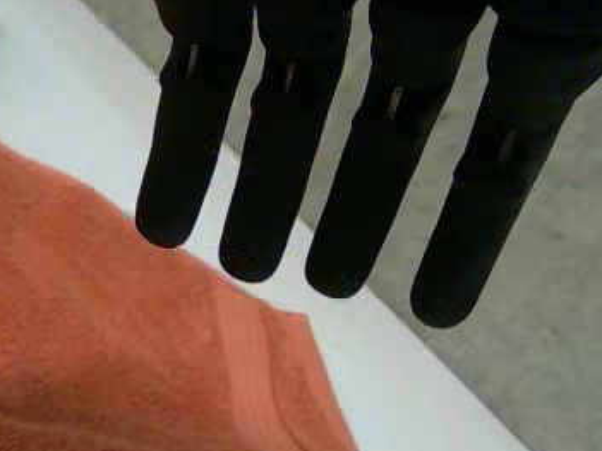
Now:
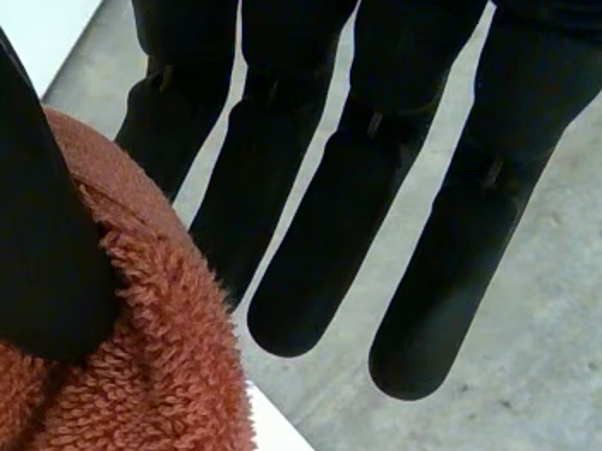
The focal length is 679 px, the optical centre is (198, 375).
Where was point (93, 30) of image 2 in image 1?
out of view
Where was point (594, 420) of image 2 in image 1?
[588, 135]
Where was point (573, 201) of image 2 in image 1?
out of view
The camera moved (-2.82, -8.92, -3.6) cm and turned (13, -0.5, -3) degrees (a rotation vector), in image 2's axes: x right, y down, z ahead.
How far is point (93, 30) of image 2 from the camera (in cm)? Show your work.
Match in image 1: out of view, so can't triangulate
Estimated depth ≈ 89.4 cm
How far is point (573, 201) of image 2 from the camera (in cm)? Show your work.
Match in image 1: out of view, so can't triangulate
Estimated depth ≈ 59.5 cm
